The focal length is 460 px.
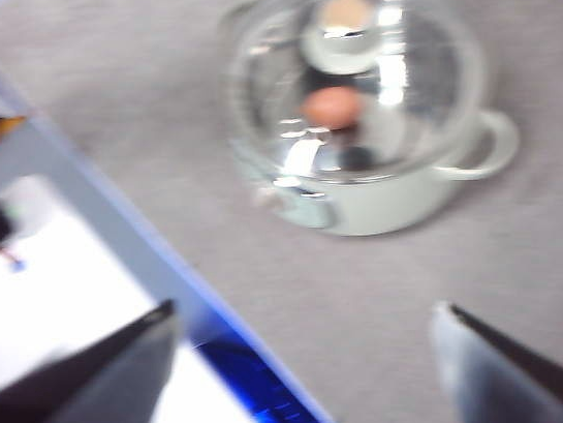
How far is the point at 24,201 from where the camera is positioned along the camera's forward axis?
0.590 m

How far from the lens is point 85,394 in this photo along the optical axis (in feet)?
0.275

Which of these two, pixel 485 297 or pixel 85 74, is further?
pixel 85 74

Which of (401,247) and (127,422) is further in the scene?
(401,247)

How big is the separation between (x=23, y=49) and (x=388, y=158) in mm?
557

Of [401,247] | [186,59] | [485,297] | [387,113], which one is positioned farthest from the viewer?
[186,59]

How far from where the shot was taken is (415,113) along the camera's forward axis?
514mm

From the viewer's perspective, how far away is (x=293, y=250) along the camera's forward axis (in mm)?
504

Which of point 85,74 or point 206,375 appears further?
point 85,74

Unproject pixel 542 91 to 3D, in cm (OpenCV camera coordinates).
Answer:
(30.3, -13.9, 52.9)

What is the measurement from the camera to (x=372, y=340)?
1.476ft

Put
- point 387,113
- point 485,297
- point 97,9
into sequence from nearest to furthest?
point 485,297 → point 387,113 → point 97,9

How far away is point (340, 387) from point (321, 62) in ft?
0.975

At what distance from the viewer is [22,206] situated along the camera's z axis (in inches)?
23.08

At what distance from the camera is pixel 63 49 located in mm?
688

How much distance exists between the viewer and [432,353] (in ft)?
1.428

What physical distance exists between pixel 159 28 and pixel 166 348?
64.7 cm

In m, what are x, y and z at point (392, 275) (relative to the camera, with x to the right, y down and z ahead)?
(0.114, 0.066, 0.474)

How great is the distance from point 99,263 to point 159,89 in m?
0.242

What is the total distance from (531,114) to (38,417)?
22.39 inches

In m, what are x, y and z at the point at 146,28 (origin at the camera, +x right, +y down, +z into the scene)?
(-0.191, -0.259, 0.681)

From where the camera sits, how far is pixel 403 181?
0.381 metres

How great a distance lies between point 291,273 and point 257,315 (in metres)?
0.056
